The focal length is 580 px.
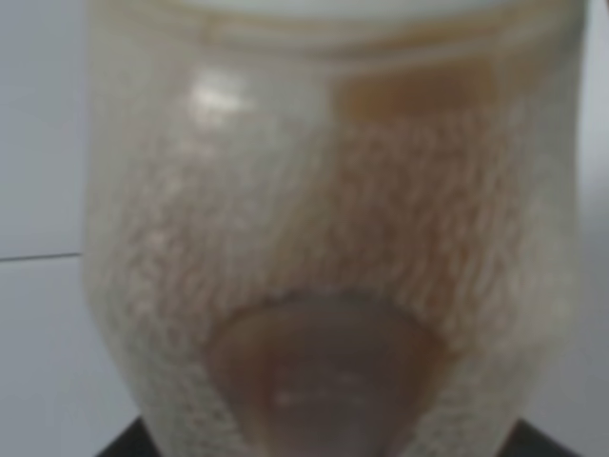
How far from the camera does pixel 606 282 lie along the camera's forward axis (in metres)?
0.159

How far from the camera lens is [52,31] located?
0.267m

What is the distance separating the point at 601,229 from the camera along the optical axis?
0.525ft

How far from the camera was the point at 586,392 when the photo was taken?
16.6 centimetres

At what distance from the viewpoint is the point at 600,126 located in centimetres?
15.9

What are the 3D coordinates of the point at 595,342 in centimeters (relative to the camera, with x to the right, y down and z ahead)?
(8.2, 3.3, 16.3)

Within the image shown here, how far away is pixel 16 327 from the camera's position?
0.378 metres

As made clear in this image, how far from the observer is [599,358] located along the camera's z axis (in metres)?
0.161

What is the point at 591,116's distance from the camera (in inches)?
6.32

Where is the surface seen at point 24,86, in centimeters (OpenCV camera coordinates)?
(-13.3, -6.6, 27.9)

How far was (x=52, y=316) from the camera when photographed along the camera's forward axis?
371 mm

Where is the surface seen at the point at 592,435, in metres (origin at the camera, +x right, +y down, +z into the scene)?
(0.080, 0.059, 0.162)
